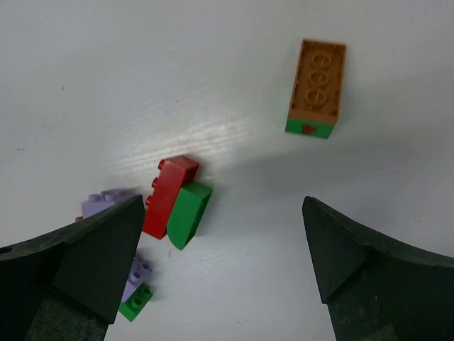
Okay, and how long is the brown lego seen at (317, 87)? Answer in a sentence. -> Judging from the image, the brown lego seen at (317, 87) is about 6.9 cm long.
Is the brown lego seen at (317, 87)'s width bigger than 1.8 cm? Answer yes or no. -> Yes.
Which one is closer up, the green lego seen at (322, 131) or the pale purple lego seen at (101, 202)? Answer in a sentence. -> Looking at the green lego seen at (322, 131) and the pale purple lego seen at (101, 202), what sits nearer the lens is the green lego.
